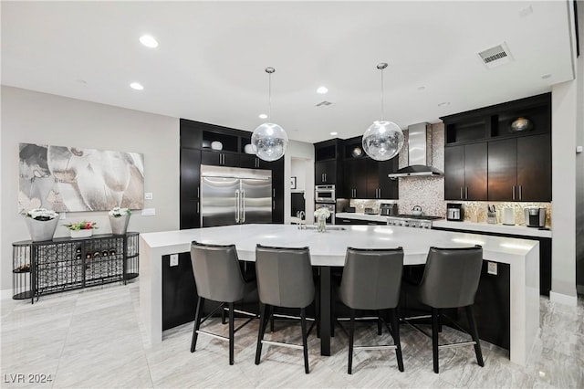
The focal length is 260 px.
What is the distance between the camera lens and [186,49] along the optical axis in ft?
8.62

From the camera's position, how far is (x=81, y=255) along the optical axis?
149 inches

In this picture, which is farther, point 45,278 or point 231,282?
point 45,278

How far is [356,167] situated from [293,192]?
10.3ft

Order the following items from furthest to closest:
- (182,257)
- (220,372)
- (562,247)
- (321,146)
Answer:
(321,146), (562,247), (182,257), (220,372)

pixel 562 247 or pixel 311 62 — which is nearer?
pixel 311 62

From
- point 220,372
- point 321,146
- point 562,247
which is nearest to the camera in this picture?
point 220,372

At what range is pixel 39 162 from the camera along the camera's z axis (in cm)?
371

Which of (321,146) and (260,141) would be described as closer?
(260,141)

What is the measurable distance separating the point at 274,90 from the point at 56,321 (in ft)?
12.2

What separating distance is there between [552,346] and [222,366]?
2.96 meters

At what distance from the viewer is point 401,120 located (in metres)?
5.09

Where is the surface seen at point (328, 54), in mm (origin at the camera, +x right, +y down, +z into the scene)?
(376, -1425, 2689)

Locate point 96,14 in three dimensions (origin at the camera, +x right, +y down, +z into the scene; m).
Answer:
(-1.57, -1.45, 2.12)

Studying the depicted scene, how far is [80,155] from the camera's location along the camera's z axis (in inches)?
158

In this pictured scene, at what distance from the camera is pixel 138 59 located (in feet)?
9.27

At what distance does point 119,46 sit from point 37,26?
23.5 inches

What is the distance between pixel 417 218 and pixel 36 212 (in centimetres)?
601

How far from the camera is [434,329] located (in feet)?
6.85

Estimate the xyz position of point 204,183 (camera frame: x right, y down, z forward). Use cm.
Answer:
(-179, -22, 544)

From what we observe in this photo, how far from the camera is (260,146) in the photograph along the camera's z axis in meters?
3.17

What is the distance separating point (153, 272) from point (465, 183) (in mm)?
4994

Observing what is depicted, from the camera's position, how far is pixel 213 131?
5629mm
